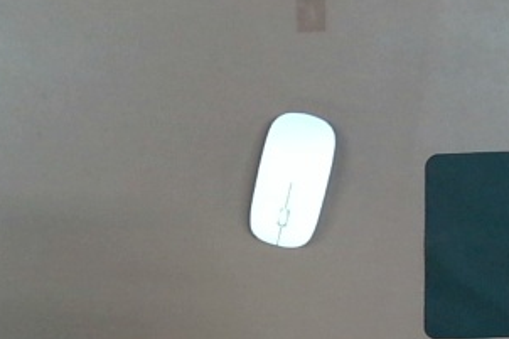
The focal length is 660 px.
What's the span of the white mouse at [297, 152] along its longest direction in cm?
11.2

Jaw opening for the white mouse at [297, 152] in cm?
5.8

